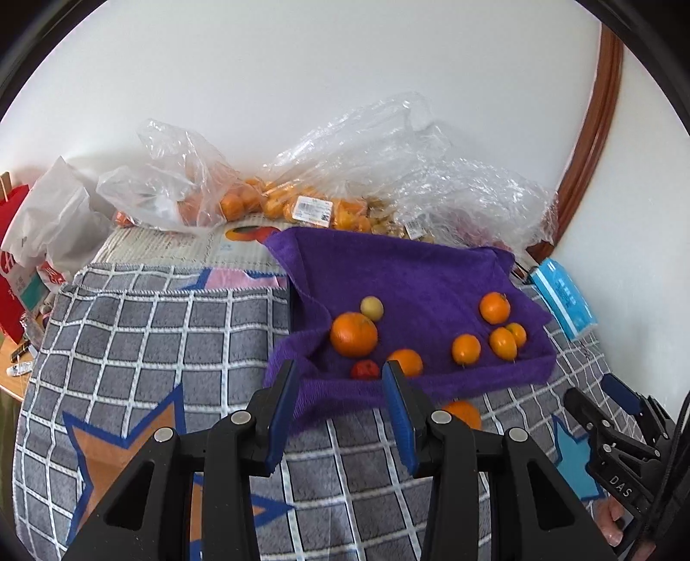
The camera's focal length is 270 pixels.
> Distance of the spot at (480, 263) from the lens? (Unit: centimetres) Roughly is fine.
Roughly 38 cm
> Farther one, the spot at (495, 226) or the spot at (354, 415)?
The spot at (495, 226)
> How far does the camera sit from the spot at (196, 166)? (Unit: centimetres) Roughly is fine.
Roughly 21 cm
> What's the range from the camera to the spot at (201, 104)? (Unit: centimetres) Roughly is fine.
Roughly 29 cm
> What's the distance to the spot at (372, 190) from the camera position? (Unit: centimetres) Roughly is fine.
Roughly 39 cm
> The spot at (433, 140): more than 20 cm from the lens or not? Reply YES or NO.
YES
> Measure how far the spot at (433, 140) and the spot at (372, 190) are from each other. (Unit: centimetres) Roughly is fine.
Roughly 15 cm
